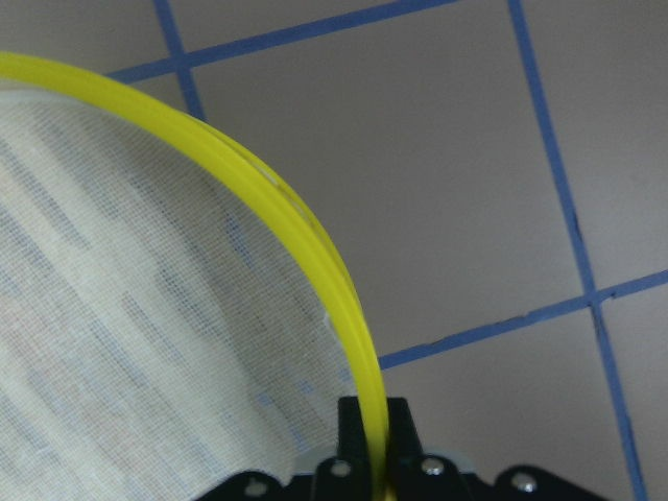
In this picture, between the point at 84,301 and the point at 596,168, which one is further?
the point at 596,168

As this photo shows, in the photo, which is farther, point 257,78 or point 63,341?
point 257,78

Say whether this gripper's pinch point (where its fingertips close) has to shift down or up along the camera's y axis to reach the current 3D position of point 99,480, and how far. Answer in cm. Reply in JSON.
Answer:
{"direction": "down", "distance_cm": 2.3}

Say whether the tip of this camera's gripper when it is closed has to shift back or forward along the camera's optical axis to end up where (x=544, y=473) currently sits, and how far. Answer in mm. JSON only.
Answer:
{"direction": "back", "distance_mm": 53}

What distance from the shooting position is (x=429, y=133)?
0.34 metres

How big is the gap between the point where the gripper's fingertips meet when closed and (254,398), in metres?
0.04

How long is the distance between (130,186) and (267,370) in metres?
0.07

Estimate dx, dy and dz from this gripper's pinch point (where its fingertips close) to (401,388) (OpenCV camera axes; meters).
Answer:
(0.033, 0.043, 0.190)

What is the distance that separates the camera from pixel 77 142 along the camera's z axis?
14.3 cm

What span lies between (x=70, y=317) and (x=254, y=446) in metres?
0.08

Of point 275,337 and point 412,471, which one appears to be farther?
point 275,337

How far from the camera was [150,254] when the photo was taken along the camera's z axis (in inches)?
6.14

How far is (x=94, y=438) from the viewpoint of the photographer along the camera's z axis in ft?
0.55

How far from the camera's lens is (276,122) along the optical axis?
0.33m

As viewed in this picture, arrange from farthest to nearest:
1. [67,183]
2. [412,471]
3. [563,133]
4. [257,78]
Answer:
[563,133]
[257,78]
[67,183]
[412,471]

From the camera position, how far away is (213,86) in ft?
1.06

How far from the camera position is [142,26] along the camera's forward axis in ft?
1.04

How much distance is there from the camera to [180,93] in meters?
0.32

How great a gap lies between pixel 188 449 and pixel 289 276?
0.244 feet

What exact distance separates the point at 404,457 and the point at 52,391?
0.12 meters

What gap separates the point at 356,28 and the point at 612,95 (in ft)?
0.63

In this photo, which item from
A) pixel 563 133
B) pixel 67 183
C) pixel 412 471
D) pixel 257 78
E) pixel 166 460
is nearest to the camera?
pixel 412 471

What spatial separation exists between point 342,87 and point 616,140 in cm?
20.4

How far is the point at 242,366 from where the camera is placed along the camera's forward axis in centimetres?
16.7

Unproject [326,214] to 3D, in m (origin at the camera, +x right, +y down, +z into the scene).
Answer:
(-0.010, -0.023, 0.337)

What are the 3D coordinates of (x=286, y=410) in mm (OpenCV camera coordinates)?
(-19, 57, 168)

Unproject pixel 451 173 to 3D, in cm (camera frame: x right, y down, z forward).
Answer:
(7.9, -5.2, 34.3)
